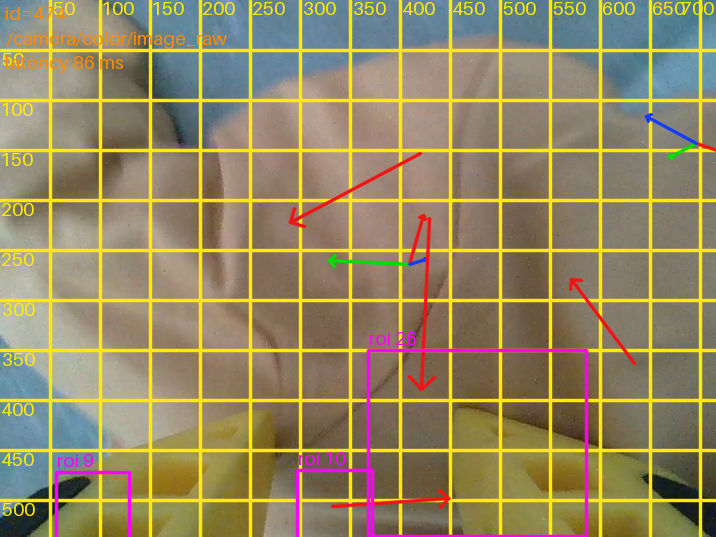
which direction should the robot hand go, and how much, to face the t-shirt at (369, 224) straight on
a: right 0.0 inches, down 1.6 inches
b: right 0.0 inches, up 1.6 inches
b: right 0.0 inches, up 1.6 inches
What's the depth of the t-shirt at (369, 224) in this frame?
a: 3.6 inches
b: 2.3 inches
a: 3.6 inches
